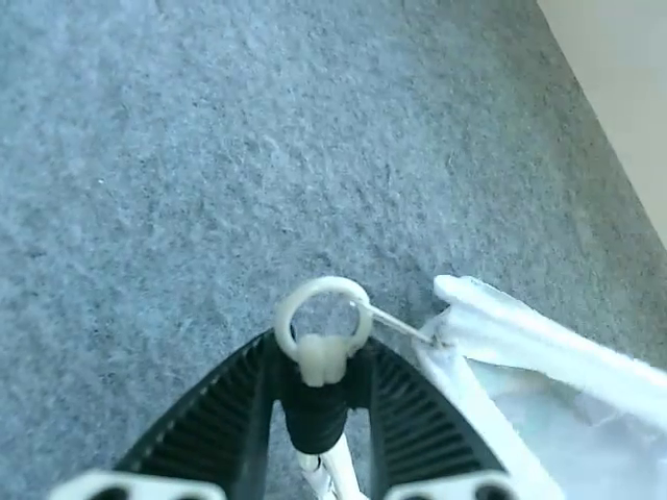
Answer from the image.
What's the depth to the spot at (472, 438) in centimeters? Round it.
~8 centimeters
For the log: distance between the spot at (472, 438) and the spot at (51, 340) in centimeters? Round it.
~15 centimeters
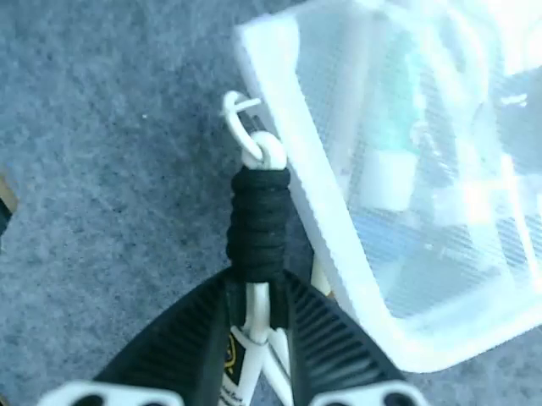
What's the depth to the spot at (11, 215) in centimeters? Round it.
~16 centimeters
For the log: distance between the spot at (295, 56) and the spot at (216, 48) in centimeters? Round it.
~3 centimeters
